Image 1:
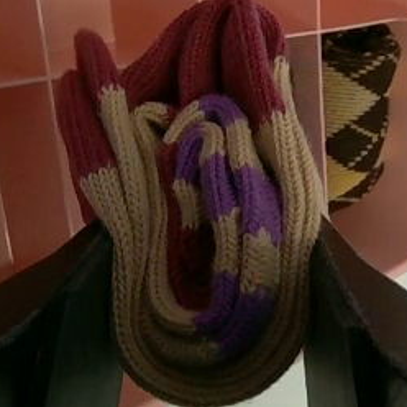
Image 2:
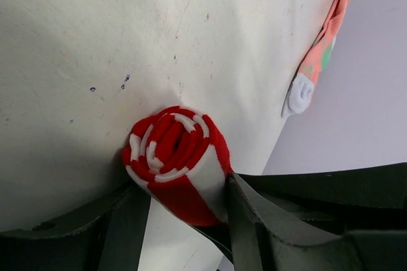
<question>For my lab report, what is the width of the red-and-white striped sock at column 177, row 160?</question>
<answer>about 5.2cm</answer>
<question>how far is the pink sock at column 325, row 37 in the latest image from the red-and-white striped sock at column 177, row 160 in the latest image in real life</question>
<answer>about 47.4cm</answer>
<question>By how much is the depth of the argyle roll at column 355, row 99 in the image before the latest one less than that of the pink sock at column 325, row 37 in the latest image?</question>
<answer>19.3cm</answer>
